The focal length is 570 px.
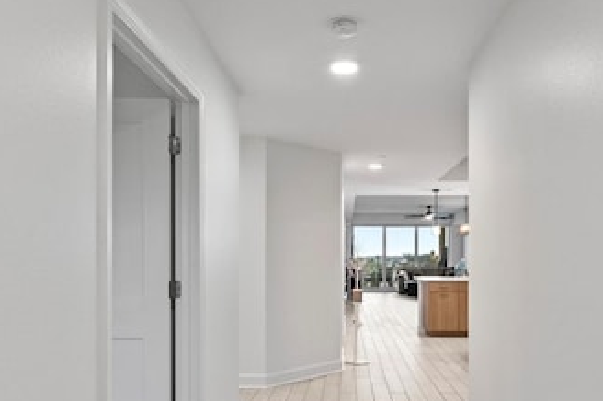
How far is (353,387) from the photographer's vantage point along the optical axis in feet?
16.8

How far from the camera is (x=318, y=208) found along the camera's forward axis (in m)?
5.79

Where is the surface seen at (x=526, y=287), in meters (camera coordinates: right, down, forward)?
(0.90, 0.35, 2.18)

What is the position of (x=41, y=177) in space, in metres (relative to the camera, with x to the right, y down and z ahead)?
(-0.62, -0.05, 1.44)

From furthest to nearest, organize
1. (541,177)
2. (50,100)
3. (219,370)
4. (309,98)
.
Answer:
(309,98) → (219,370) → (541,177) → (50,100)

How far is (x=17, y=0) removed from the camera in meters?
1.37

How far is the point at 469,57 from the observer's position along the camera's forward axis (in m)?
3.25

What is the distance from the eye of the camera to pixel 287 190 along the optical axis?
220 inches

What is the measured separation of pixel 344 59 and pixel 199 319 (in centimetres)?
168

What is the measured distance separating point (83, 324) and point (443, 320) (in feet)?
25.2

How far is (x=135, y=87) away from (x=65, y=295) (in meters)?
1.63

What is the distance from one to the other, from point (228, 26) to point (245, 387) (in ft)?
11.1

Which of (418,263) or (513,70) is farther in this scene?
(418,263)

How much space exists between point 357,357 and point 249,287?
206cm

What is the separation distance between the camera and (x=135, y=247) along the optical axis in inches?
114

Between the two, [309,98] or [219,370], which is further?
[309,98]

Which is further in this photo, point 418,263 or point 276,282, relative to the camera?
point 418,263

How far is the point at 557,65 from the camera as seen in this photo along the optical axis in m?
1.95

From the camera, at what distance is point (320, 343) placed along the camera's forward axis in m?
5.66

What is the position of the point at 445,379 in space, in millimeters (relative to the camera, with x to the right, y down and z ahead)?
(1450, 1800, 5444)

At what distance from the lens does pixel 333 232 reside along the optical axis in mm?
5866

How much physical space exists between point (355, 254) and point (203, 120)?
647 inches

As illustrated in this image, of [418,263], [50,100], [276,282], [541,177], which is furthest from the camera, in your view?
[418,263]
